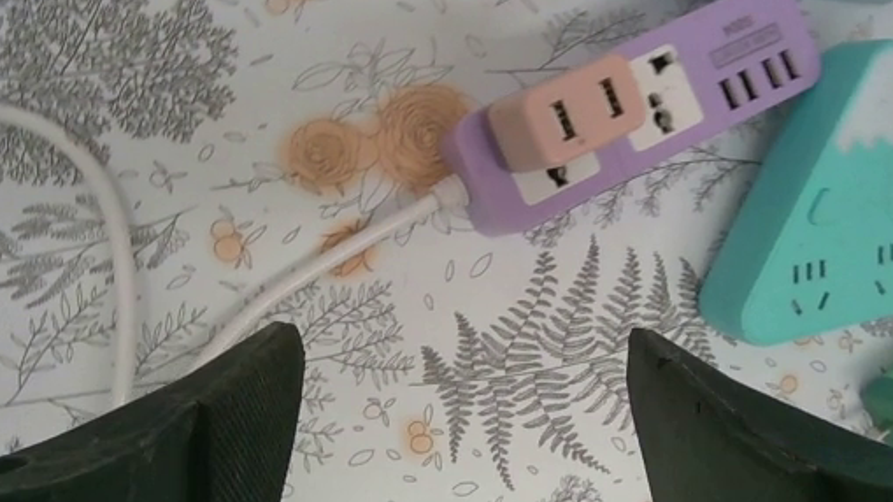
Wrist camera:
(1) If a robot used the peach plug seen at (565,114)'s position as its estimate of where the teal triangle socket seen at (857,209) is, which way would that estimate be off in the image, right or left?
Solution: left
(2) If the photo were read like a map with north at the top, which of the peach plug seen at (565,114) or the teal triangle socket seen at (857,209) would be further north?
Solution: the peach plug
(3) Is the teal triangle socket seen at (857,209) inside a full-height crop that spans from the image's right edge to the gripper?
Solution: yes
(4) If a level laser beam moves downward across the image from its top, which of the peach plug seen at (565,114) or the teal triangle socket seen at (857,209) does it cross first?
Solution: the peach plug
